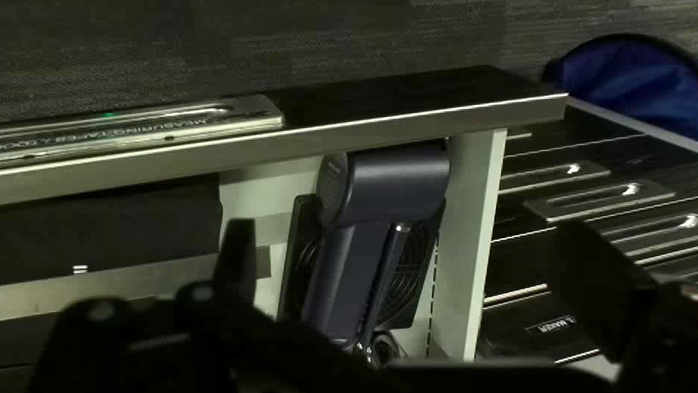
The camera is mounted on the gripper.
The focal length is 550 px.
Which has the larger depth value, point x=618, y=291 or point x=344, y=388?
Answer:
Point x=618, y=291.
Which has the larger depth value, point x=176, y=120 or point x=303, y=388?
Answer:
Point x=176, y=120.
Which has the larger depth value, point x=48, y=354 or point x=413, y=114?
Answer:
Point x=413, y=114.
Looking at this photo, what's the depth of point x=0, y=286? Give it in centimetres.
Answer:
Approximately 33 cm.
